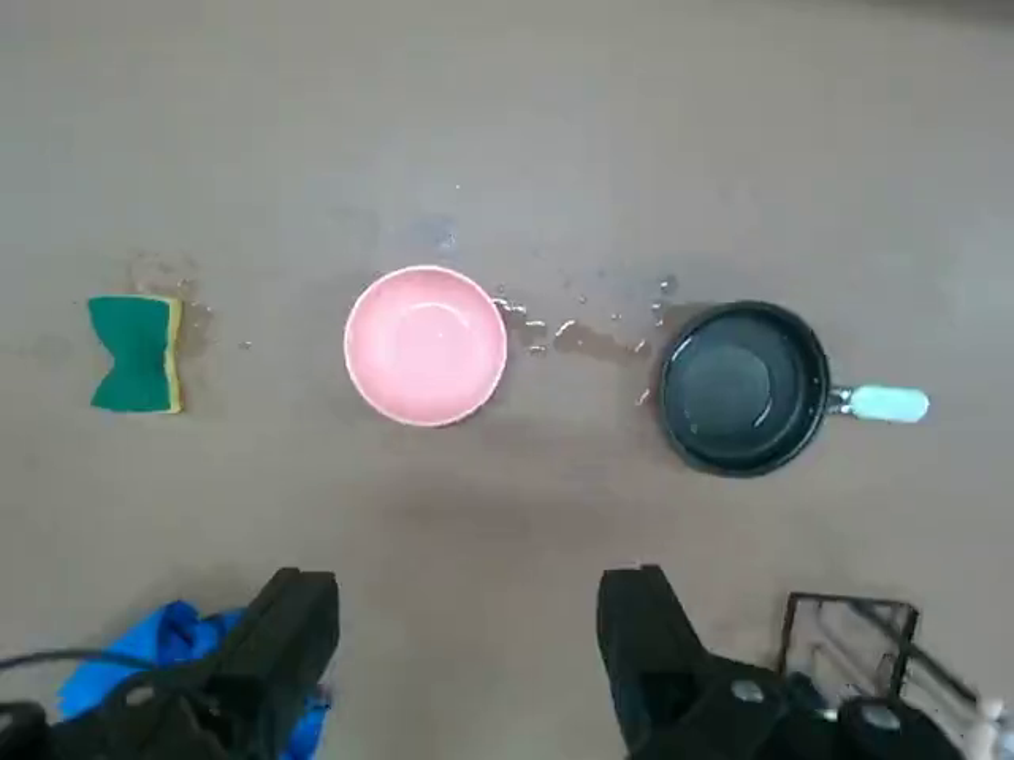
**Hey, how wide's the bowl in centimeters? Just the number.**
13.8

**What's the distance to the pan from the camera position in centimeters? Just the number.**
58.4

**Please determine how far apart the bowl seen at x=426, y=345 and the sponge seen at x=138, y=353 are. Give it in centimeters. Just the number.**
25.1

